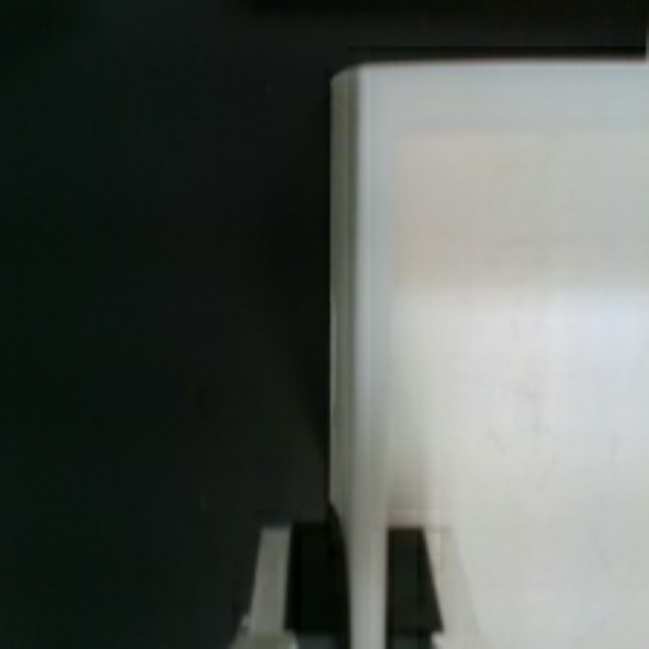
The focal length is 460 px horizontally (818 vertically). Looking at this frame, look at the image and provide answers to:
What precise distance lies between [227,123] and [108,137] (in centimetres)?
4.3

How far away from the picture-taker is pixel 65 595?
0.194 m

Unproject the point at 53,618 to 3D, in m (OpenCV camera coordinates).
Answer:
(-0.117, 0.072, 0.195)

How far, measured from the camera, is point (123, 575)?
0.193m

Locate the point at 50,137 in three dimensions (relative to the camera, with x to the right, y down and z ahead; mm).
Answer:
(-101, -37, 166)

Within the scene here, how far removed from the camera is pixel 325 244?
0.569 ft

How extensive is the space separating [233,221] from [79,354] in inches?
2.65

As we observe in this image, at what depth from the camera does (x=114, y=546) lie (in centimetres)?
19.1

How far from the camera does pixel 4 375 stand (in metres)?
0.179

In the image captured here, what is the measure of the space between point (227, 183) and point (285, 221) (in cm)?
2.3

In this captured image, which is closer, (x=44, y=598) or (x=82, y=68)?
(x=82, y=68)

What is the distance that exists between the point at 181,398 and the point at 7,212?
7.4 centimetres

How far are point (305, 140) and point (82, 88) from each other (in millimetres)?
80

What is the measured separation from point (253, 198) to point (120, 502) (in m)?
0.090

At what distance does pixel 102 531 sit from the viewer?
0.190 metres

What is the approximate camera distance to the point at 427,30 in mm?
163

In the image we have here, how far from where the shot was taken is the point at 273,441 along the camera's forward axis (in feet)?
0.607

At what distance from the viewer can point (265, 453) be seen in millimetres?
186

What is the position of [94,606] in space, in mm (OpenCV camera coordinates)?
(-100, 69, 195)
